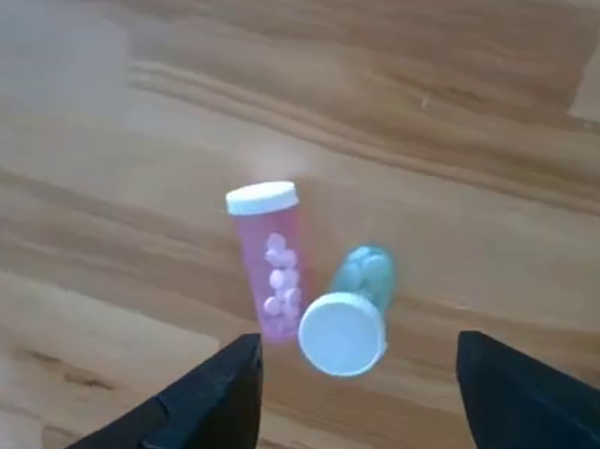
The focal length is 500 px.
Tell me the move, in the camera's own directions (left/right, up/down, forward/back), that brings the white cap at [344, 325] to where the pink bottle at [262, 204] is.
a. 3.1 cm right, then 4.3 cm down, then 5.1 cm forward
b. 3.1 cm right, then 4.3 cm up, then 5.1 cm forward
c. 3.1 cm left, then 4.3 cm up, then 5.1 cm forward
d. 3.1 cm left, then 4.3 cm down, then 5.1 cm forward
c
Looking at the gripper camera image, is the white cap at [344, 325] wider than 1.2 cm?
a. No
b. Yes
b
